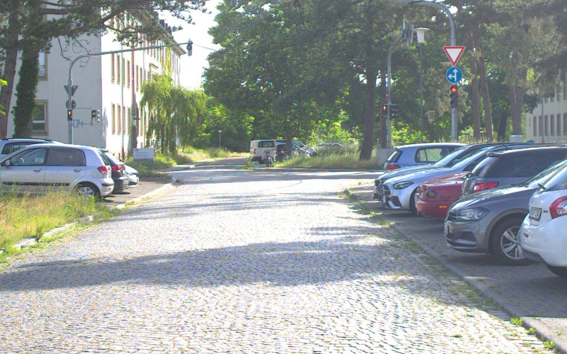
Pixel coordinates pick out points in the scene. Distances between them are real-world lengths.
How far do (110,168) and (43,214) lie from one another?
7364 millimetres

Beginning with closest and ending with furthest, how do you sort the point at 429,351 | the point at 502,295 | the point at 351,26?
the point at 429,351
the point at 502,295
the point at 351,26

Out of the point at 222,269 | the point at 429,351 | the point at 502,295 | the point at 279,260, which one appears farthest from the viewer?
the point at 279,260

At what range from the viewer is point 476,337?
33.7 feet

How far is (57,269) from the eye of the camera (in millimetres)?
15325

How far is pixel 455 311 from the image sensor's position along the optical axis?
11.9 meters

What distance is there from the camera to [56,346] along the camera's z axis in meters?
9.42

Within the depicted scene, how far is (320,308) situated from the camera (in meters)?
11.4

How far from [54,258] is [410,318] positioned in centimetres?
762

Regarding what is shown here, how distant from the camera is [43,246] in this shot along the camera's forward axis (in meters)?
19.4

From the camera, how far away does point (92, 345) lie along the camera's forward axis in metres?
9.37

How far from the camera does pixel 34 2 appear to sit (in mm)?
50291

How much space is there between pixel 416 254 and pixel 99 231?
6.90 m

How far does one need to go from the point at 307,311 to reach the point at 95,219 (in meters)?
14.4

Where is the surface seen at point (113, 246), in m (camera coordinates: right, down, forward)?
(-2.54, 1.03, 18.76)

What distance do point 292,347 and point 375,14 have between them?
64036mm

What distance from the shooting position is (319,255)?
1705 centimetres

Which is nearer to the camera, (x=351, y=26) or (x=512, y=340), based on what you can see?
(x=512, y=340)

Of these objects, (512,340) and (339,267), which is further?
(339,267)

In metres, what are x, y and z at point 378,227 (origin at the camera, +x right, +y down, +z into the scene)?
(1.77, 0.92, 23.25)

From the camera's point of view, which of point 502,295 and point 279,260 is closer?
point 502,295

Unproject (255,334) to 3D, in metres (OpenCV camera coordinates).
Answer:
(-0.22, 1.25, 10.03)

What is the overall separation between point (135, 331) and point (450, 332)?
8.53ft
